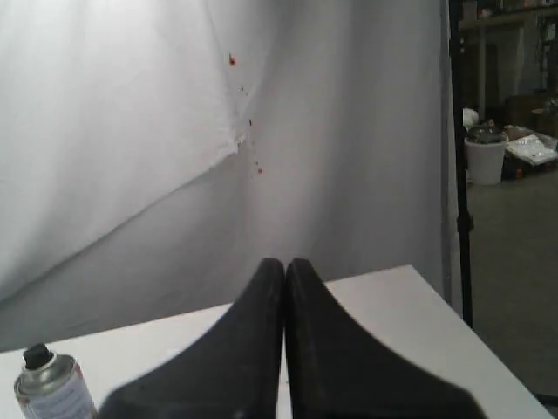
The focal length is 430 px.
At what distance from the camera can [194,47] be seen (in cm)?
84.0

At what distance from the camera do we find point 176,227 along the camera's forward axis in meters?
0.956

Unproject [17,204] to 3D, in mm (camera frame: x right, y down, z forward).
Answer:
(-519, 25, 861)

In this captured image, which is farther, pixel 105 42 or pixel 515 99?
pixel 515 99

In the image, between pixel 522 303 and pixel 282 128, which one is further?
pixel 522 303

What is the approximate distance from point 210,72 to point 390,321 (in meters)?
0.568

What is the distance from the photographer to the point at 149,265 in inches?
38.37

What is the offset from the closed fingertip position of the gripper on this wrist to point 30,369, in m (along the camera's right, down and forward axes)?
(-0.240, 0.138, 0.298)

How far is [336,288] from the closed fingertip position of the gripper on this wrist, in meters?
0.623

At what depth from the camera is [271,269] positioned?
0.357ft

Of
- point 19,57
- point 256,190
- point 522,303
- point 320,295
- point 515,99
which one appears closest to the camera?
point 320,295

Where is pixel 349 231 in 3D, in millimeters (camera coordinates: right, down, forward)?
(172, 97, 1044)

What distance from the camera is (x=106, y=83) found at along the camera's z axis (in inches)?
32.58

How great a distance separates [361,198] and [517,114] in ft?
9.577

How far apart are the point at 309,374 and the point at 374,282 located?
68.8 centimetres

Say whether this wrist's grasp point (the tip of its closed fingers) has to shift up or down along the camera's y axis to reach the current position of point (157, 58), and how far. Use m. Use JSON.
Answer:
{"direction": "up", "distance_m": 0.290}

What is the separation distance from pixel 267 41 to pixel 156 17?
21.6cm

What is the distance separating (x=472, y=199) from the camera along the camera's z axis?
2602 mm

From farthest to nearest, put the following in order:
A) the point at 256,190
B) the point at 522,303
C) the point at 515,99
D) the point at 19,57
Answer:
the point at 515,99 > the point at 522,303 > the point at 256,190 > the point at 19,57

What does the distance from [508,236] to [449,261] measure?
1280mm

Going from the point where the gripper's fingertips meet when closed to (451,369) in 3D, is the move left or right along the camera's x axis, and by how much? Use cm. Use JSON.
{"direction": "right", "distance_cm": 20.9}

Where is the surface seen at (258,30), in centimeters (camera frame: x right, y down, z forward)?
(-4.0, -32.3, 86.3)

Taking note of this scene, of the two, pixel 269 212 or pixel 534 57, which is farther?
pixel 534 57

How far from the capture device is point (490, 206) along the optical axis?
2.483 m

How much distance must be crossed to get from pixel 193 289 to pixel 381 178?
513mm

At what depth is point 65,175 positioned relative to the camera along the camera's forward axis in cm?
86.4

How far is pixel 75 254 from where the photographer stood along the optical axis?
0.926m
